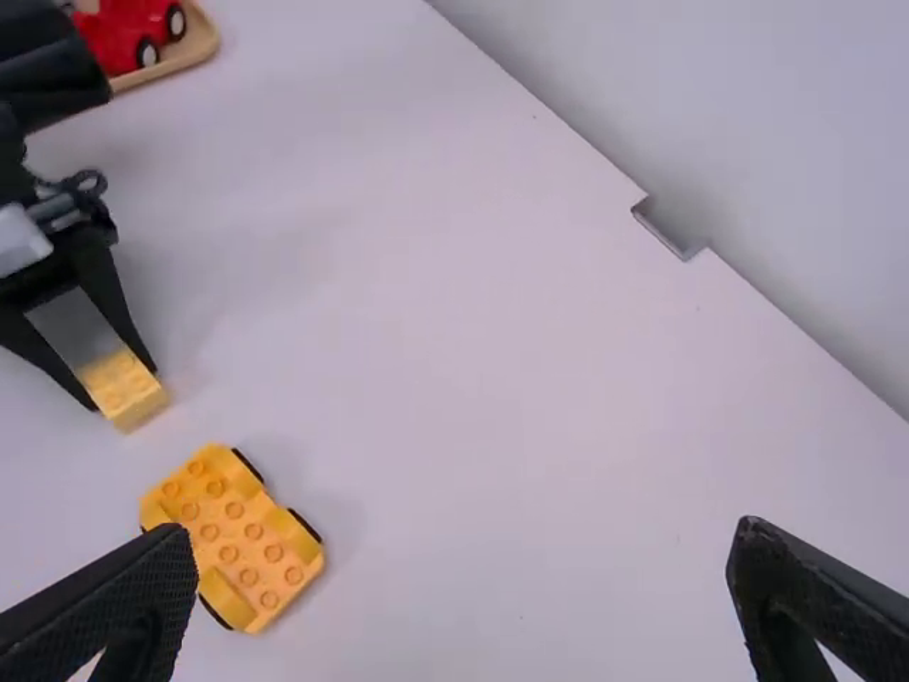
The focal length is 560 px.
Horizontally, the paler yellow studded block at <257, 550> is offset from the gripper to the left.
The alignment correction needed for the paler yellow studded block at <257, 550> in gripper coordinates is 104 millimetres left and 146 millimetres down.
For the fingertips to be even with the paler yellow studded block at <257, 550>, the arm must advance 141 millimetres.
